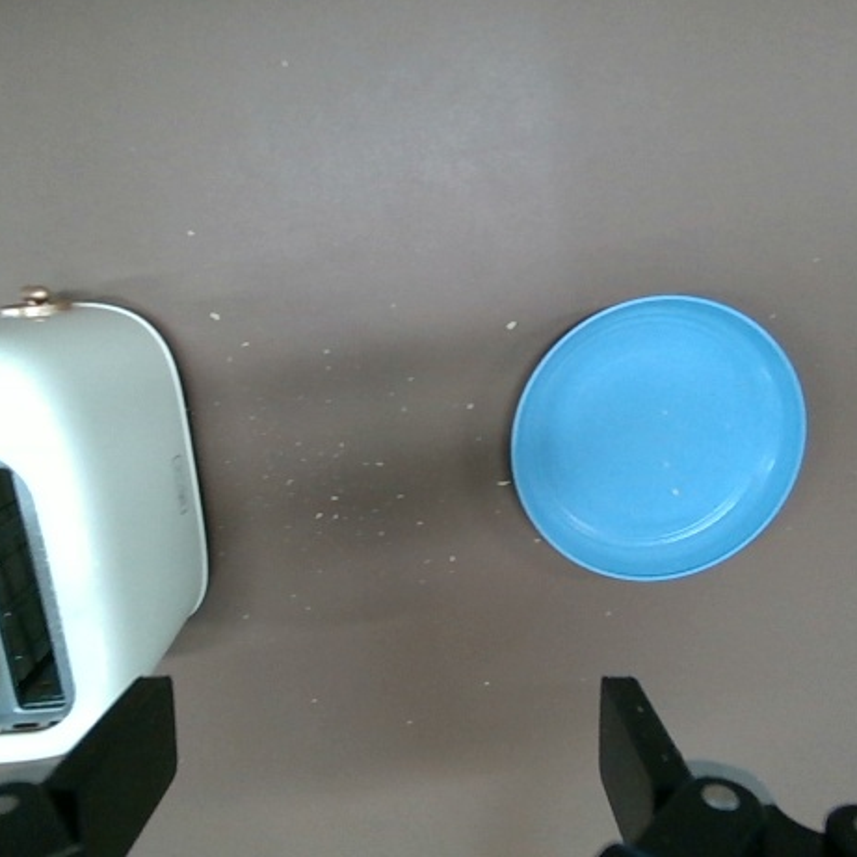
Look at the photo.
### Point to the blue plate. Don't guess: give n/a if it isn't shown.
(657,437)

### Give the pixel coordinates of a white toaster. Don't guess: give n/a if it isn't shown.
(106,467)

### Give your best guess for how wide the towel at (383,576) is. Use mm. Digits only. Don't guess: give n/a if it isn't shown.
n/a

